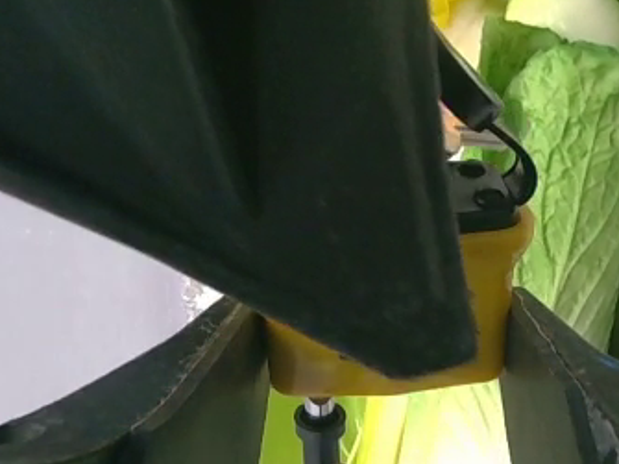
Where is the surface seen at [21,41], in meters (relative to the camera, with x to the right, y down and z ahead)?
(-0.028, -0.019, 0.073)

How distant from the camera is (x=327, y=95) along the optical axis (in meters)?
0.076

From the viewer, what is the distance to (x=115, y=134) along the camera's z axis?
7.8cm

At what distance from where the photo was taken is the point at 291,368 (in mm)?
131

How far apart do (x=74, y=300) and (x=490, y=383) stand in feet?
1.564

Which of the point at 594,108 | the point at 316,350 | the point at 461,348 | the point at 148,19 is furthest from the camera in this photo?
the point at 594,108

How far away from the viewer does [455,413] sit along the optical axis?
28.9 cm

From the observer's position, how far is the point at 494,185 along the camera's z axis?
120 millimetres

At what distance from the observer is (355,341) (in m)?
0.090

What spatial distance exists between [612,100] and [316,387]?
0.538ft

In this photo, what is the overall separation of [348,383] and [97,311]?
23.04 inches

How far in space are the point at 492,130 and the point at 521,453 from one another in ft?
0.175

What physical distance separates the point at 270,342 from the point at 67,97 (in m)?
0.068

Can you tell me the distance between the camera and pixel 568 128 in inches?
9.59

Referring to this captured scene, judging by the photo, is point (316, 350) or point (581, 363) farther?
point (316, 350)

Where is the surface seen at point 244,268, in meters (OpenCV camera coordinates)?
(-0.007, 0.004, 0.085)

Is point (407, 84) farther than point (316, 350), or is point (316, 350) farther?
point (316, 350)

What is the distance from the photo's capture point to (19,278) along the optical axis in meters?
0.638

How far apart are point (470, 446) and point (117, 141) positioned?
9.61 inches

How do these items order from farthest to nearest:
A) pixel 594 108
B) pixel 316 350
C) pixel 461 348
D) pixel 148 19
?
1. pixel 594 108
2. pixel 316 350
3. pixel 461 348
4. pixel 148 19

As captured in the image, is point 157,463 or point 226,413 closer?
point 157,463

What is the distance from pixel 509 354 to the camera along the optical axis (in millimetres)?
126

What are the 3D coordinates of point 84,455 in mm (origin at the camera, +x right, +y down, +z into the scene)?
(-19, 19, 64)
